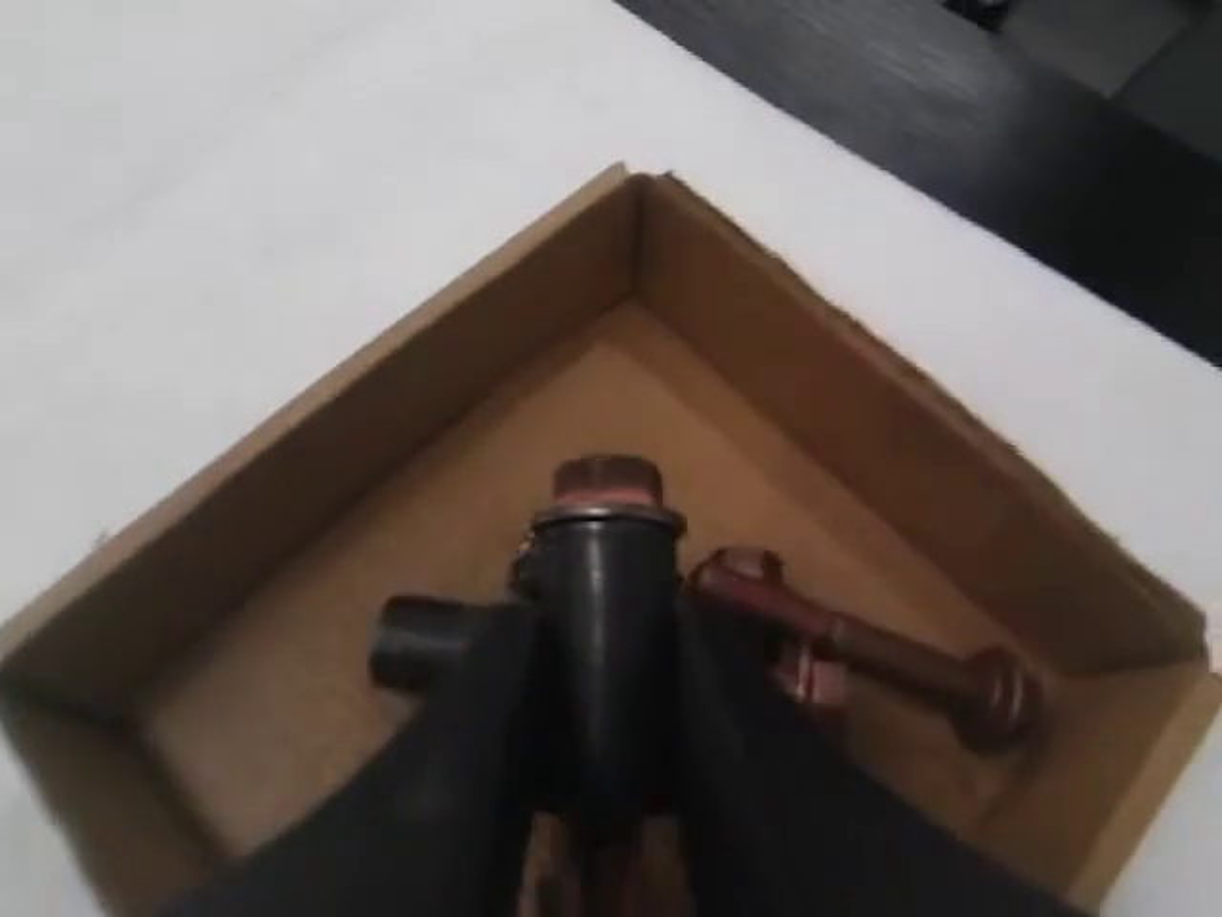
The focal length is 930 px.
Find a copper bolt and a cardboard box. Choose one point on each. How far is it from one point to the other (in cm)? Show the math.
Copper bolt: at (986, 692), depth ≈ 19.4 cm
Cardboard box: at (193, 702), depth ≈ 19.5 cm
Offset across the image ≈ 16.3 cm
Depth offset = 19.5 - 19.4 = 0.1 cm
Total distance = sqrt(offset across the image^2 + depth offset^2) = sqrt(16.3^2 + 0.1^2) = 16.3 cm
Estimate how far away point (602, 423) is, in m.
0.230
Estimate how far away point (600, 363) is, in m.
0.238
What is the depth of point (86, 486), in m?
0.216
